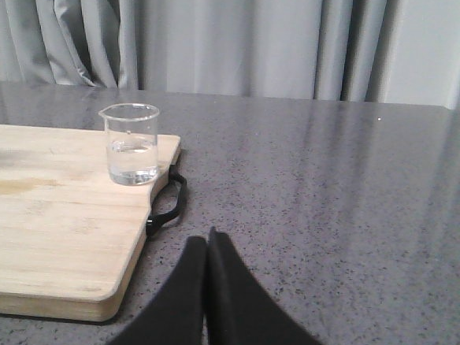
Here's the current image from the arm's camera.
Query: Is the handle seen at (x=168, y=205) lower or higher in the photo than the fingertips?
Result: Higher.
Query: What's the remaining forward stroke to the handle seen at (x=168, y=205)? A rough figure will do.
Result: 208 mm.
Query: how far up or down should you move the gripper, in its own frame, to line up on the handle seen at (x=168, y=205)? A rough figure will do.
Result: Down 89 mm.
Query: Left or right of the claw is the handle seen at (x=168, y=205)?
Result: Left.
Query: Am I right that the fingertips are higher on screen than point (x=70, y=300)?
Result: Yes.
